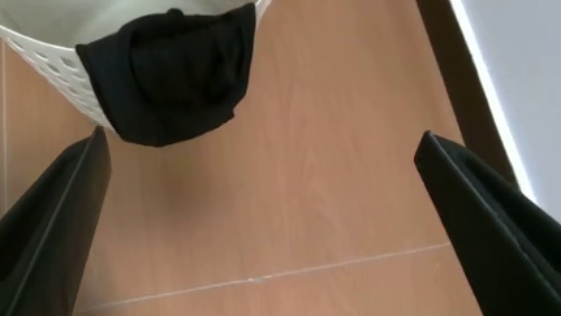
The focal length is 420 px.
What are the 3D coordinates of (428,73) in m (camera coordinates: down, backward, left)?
(-0.163, -0.855, -0.285)

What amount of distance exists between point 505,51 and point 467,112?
127 millimetres

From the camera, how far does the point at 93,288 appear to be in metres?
0.639

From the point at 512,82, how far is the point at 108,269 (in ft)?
2.346

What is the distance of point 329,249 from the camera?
0.717 meters

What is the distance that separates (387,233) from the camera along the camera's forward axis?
0.740 metres

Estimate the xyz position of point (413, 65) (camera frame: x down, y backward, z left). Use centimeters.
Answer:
(-17.9, -85.5, -25.6)

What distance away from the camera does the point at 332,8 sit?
0.875m

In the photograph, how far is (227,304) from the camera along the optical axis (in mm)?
661

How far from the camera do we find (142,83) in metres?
0.431

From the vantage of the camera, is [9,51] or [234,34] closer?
[234,34]

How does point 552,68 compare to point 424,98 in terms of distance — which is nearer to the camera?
point 552,68

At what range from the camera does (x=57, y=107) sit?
729 mm

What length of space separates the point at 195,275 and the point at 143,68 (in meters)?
0.379

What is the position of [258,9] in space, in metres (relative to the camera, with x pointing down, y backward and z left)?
(-0.148, -0.425, 0.022)

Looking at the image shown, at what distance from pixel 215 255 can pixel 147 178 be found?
177mm

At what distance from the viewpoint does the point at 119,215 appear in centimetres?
68.5

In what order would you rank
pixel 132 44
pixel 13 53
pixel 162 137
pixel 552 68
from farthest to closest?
pixel 13 53, pixel 552 68, pixel 162 137, pixel 132 44

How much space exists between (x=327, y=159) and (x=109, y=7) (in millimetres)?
500

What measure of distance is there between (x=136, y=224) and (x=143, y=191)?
57 millimetres

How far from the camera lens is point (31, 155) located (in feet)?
2.280

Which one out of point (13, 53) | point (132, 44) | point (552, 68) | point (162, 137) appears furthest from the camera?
point (13, 53)

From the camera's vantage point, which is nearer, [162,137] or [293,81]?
[162,137]
